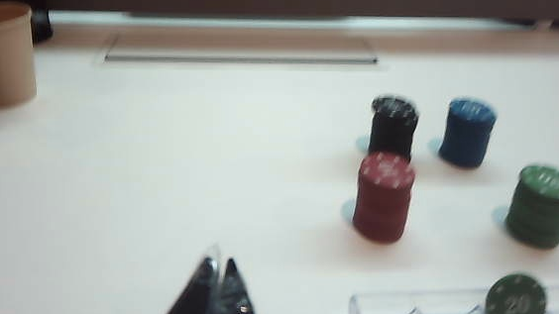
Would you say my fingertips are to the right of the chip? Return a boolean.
false
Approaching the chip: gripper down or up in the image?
down
